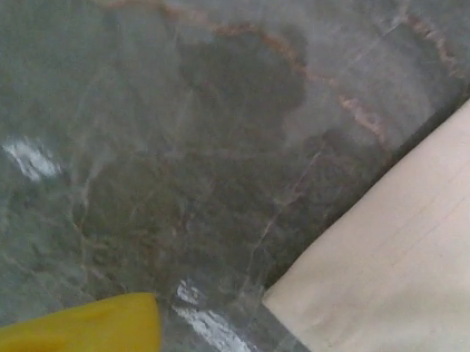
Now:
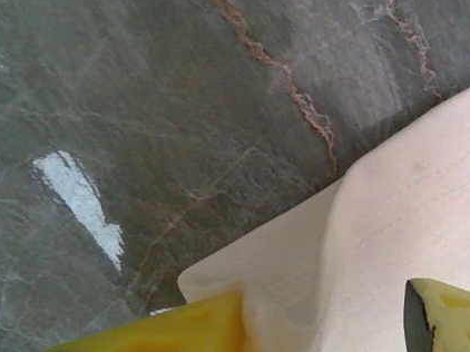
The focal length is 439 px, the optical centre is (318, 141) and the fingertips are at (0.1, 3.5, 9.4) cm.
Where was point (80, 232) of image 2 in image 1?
[197, 248]
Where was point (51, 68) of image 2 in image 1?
[156, 121]
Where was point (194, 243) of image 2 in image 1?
[287, 242]
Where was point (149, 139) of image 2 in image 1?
[237, 162]
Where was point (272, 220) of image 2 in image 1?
[347, 210]
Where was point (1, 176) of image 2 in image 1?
[133, 213]
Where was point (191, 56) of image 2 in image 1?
[256, 88]
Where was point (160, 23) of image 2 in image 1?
[230, 68]
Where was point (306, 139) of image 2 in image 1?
[360, 137]
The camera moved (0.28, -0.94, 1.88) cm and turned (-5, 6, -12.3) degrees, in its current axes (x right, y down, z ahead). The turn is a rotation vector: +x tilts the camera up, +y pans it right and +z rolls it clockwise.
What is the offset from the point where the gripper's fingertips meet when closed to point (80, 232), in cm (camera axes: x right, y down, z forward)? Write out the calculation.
Match in image 1: (197, 248)
Lens distortion: small
Without the rotation = (197, 248) rotated by (5, -6, 12.3) degrees = (132, 178)
Shift in y = 178 - 232 = -54 px
Pixels from centre = 178 - 141 = 37 px
Depth = (focal length · move down - pixels from centre · move ahead) / shift = (439 · (-0.94) - 37 · 1.88) / (-54) = (-412.66 - 69.56) / (-54) = -482.22 / (-54) = 8.9 cm
Right of the camera = (x - centre x) · depth / focal length = (80 - 318) · 8.9 / 439 = -4.8 cm
Down from the camera = (y - centre y) · depth / focal length = (232 - 141) · 8.9 / 439 = 1.8 cm
From the fingertips = (right, down, depth) - fingertips = (-4.8, 1.8, 8.9) - (0.1, 3.5, 9.4) = (-4.9, -1.7, -0.5) cm
Would the fingertips close on that exact spot? maybe
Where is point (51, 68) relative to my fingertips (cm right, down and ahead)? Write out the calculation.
Match in image 1: (156, 121)
Lens distortion: small
Without the rotation = (156, 121) rotated by (5, -6, 12.3) degrees = (112, 40)
Shift in x = 112 - 51 = 61 px
Pixels from centre = 112 - 318 = -206 px
Depth = (focal length · move right - pixels from centre · move ahead) / shift = (439 · 0.28 - (-206) · 1.88) / 61 = (122.92 - (-387.28)) / 61 = 510.2 / 61 = 8.4 cm
Right of the camera = (x - centre x) · depth / focal length = (51 - 318) · 8.4 / 439 = -5.1 cm
Down from the camera = (y - centre y) · depth / focal length = (68 - 141) · 8.4 / 439 = -1.4 cm
From the fingertips = (right, down, depth) - fingertips = (-5.1, -1.4, 8.4) - (0.1, 3.5, 9.4) = (-5.2, -4.9, -1.0) cm
Would the fingertips close on that exact spot? no
